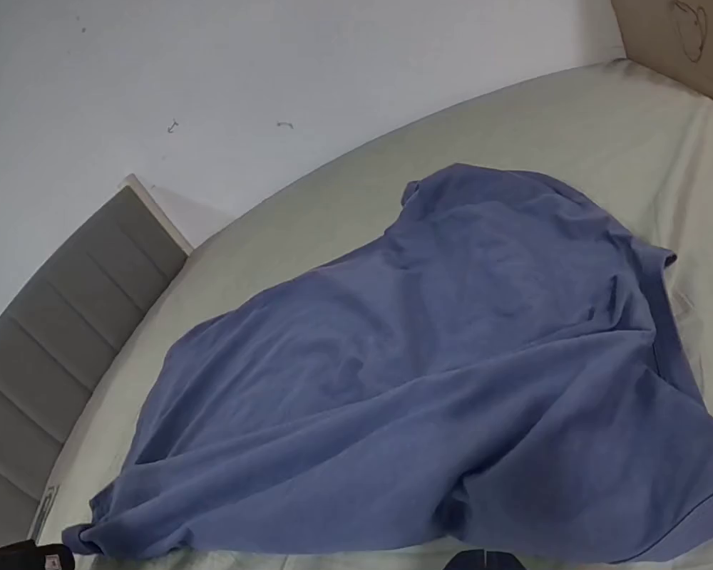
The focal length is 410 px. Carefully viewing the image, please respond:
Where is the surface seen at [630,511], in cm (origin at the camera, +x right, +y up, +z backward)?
(11.2, -9.3, -12.3)

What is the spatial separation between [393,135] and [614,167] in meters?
0.713

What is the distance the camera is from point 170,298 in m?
1.047

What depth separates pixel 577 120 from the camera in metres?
0.522

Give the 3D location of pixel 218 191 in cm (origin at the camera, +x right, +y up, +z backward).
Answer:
(-47.8, 32.9, -136.4)

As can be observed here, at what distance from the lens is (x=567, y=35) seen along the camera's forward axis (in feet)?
2.767

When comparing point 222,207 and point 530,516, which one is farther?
point 222,207

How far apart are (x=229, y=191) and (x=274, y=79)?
1.324 ft

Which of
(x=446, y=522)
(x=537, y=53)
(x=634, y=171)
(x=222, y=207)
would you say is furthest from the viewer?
(x=222, y=207)

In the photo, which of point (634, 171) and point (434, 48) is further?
point (434, 48)

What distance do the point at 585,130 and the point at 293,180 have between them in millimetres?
961

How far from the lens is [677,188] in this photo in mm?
279

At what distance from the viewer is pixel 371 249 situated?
47.1 cm

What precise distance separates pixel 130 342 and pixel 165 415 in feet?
2.229

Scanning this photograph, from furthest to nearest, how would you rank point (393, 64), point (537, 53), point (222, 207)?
point (222, 207) > point (393, 64) > point (537, 53)

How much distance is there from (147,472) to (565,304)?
0.422m

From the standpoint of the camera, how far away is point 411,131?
0.949 m

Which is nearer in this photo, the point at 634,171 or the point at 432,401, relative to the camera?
the point at 432,401

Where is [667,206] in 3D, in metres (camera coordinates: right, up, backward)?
(0.246, 0.082, -0.267)

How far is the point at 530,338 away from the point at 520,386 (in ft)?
0.158

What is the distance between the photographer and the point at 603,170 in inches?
14.40

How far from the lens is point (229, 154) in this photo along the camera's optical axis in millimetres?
1277

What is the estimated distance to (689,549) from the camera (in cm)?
9.8
